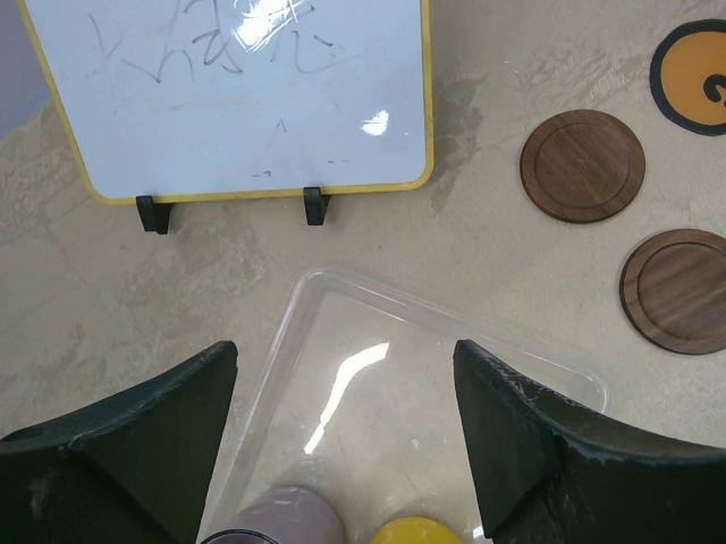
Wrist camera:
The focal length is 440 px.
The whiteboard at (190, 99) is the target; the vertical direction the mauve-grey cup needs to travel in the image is up.
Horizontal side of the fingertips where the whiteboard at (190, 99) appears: left
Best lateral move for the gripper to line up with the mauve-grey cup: left.
